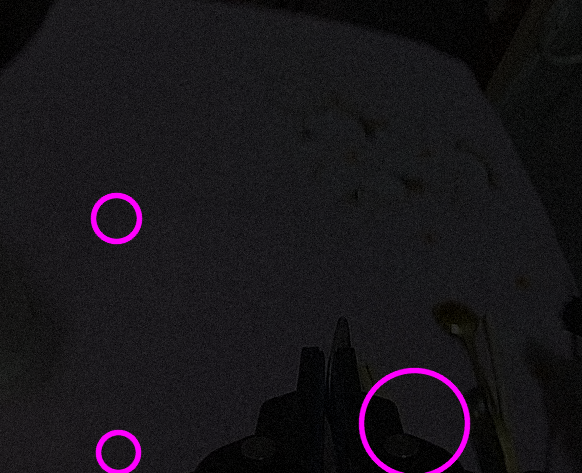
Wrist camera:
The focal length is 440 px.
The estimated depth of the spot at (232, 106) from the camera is 33.1 centimetres.
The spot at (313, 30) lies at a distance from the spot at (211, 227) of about 30.0 centimetres.
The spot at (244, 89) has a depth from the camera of 35.0 centimetres.
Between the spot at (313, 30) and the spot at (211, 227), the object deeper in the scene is the spot at (313, 30).
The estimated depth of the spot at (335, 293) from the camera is 23.6 centimetres.
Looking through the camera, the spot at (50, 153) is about 25.9 centimetres away.
